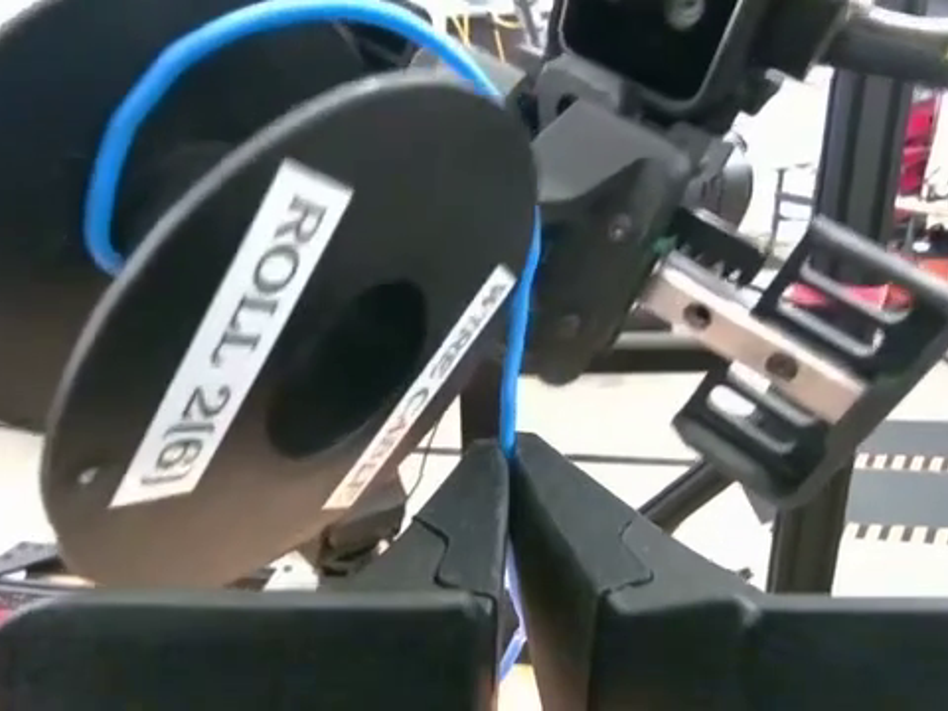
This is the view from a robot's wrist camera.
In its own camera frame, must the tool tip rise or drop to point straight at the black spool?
up
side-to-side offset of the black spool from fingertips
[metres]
left by 0.029 m
